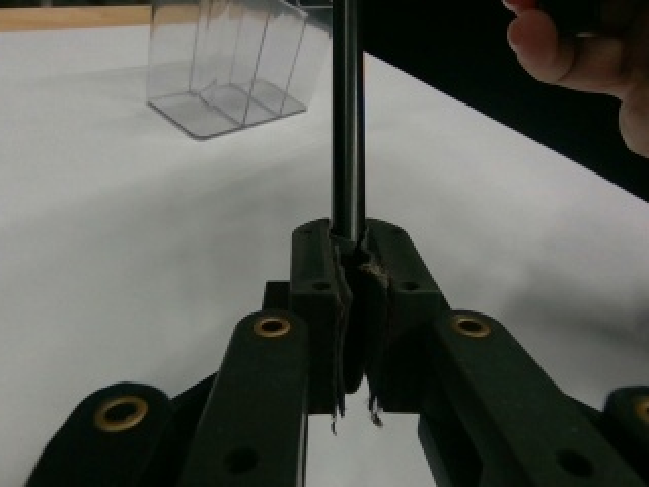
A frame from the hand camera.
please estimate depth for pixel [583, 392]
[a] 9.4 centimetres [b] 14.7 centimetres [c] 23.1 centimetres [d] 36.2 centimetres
c
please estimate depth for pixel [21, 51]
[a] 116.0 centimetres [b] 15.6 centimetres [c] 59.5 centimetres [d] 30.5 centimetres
d
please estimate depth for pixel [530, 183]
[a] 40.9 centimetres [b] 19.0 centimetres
a
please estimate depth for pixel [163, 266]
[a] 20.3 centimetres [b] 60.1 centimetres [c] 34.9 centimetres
a
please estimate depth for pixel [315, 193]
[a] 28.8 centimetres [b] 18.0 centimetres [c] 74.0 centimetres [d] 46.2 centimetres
a
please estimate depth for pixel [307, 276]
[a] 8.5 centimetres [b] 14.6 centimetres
a
